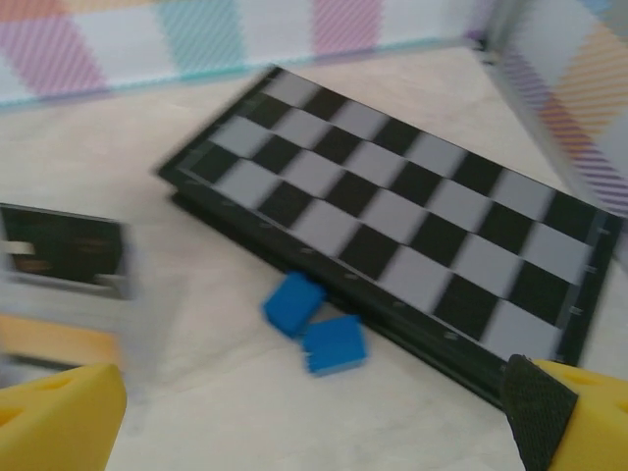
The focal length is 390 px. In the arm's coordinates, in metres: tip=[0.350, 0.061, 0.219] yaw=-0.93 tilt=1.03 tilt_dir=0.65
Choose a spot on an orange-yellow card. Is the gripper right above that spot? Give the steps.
Orange-yellow card: pixel (49, 339)
Spot straight below the gripper: (319, 448)
Offset right in the image ≈ -0.169 m
Offset up in the image ≈ 0.056 m
Image right, in the arm's axes = (cos(yaw), sin(yaw)) = (cos(-0.93), sin(-0.93)) = (0.598, -0.802)
Image up, in the arm's axes = (-sin(yaw), cos(yaw)) = (0.802, 0.598)
Move = offset right * image right + offset up * image up = -0.169 * (0.598, -0.802) + 0.056 * (0.802, 0.598) = (-0.056, 0.169) m
New position = tip + move = (0.350, 0.061) + (-0.056, 0.169) = (0.294, 0.230) m
Distance to move = sqrt((-0.056)^2 + 0.169^2) = 0.178 m
Lined up (within 0.02 m)? 0.178 >= 0.02, so no
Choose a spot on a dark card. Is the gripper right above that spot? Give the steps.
Dark card: pixel (61, 247)
Spot straight below the gripper: (319, 448)
Offset right in the image ≈ -0.155 m
Offset up in the image ≈ 0.100 m
Image right, in the arm's axes = (cos(yaw), sin(yaw)) = (cos(-0.93), sin(-0.93)) = (0.598, -0.802)
Image up, in the arm's axes = (-sin(yaw), cos(yaw)) = (0.802, 0.598)
Move = offset right * image right + offset up * image up = -0.155 * (0.598, -0.802) + 0.100 * (0.802, 0.598) = (-0.012, 0.184) m
New position = tip + move = (0.350, 0.061) + (-0.012, 0.184) = (0.338, 0.245) m
Distance to move = sqrt((-0.012)^2 + 0.184^2) = 0.184 m
Lined up (within 0.02 m)? 0.184 >= 0.02, so no
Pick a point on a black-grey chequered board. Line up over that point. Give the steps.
Black-grey chequered board: pixel (392, 226)
Spot straight below the gripper: (319, 448)
Offset right in the image ≈ 0.061 m
Offset up in the image ≈ 0.153 m
Image right, in the arm's axes = (cos(yaw), sin(yaw)) = (cos(-0.93), sin(-0.93)) = (0.598, -0.802)
Image up, in the arm's axes = (-sin(yaw), cos(yaw)) = (0.802, 0.598)
Move = offset right * image right + offset up * image up = 0.061 * (0.598, -0.802) + 0.153 * (0.802, 0.598) = (0.159, 0.043) m
New position = tip + move = (0.350, 0.061) + (0.159, 0.043) = (0.509, 0.104) m
Distance to move = sqrt(0.159^2 + 0.043^2) = 0.165 m
Lined up already (within 0.02 m)? 0.165 >= 0.02, so no
